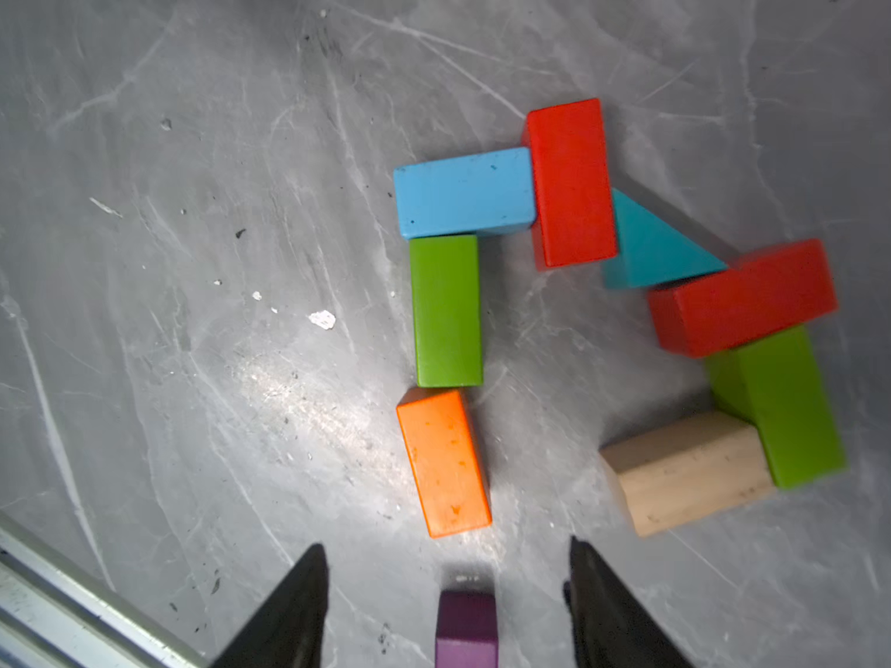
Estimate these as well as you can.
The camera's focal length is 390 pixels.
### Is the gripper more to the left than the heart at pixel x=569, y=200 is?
Yes.

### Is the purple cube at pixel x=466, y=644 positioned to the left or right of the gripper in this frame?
Right, I think.

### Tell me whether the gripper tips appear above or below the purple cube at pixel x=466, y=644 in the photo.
In the photo, the gripper tips are above the purple cube at pixel x=466, y=644.

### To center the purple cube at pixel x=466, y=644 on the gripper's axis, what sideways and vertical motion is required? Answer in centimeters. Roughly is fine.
The in-plane displacement from the gripper axis to the purple cube at pixel x=466, y=644 amounts to 2 centimeters to the right and 11 centimeters down.

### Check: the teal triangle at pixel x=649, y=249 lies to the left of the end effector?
No.

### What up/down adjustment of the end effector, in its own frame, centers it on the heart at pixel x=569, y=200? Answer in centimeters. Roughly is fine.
The gripper's vertical error to the heart at pixel x=569, y=200, expressed in its own frame, is 7 centimeters up.

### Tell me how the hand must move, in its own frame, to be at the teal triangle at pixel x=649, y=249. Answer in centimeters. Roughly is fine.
Move the gripper 9 centimeters to the right, 5 centimeters up and 10 centimeters forward.

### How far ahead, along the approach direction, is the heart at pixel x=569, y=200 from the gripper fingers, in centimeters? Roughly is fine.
The heart at pixel x=569, y=200: 10 centimeters.

